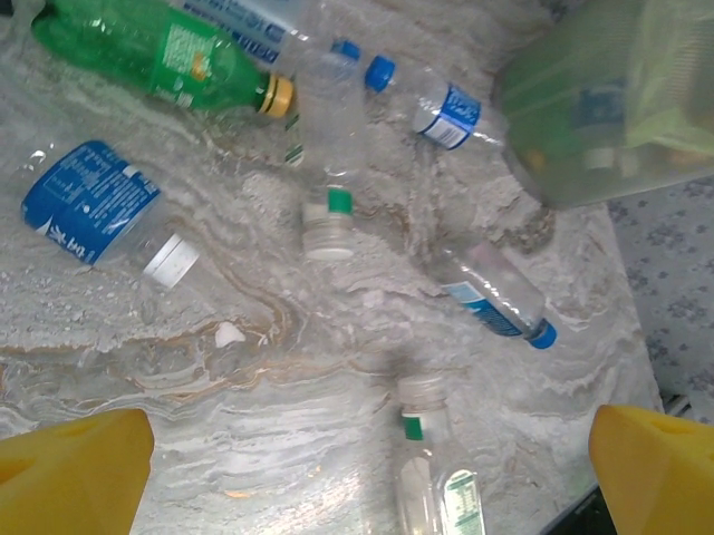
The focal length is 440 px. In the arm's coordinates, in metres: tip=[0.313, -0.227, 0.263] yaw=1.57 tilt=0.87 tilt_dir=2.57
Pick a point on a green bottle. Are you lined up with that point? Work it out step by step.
Green bottle: at (169, 51)
Where the gripper would land if lowered straight down: (172, 395)
Offset right in the picture ~ -0.035 m
Offset up in the picture ~ 0.214 m
Picture right, in the arm's axes = (cos(yaw), sin(yaw)) = (cos(1.57), sin(1.57)) = (0.001, 1.000)
Picture up, in the arm's axes = (-sin(yaw), cos(yaw)) = (-1.000, 0.001)
Move = offset right * picture right + offset up * picture up = -0.035 * (0.001, 1.000) + 0.214 * (-1.000, 0.001) = (-0.214, -0.035) m
New position = tip + move = (0.313, -0.227) + (-0.214, -0.035) = (0.099, -0.262) m
Length of the move = sqrt((-0.214)**2 + (-0.035)**2) = 0.217 m
Lined up (within 0.02 m)? 0.217 >= 0.02, so no
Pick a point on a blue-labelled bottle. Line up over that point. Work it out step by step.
Blue-labelled bottle: at (95, 206)
Where the gripper would land if lowered straight down: (172, 395)
Offset right in the picture ~ -0.060 m
Offset up in the picture ~ 0.101 m
Picture right, in the arm's axes = (cos(yaw), sin(yaw)) = (cos(1.57), sin(1.57)) = (0.001, 1.000)
Picture up, in the arm's axes = (-sin(yaw), cos(yaw)) = (-1.000, 0.001)
Move = offset right * picture right + offset up * picture up = -0.060 * (0.001, 1.000) + 0.101 * (-1.000, 0.001) = (-0.101, -0.060) m
New position = tip + move = (0.313, -0.227) + (-0.101, -0.060) = (0.212, -0.287) m
Length of the move = sqrt((-0.101)**2 + (-0.060)**2) = 0.117 m
Lined up before the move (within 0.02 m)? 0.117 >= 0.02, so no
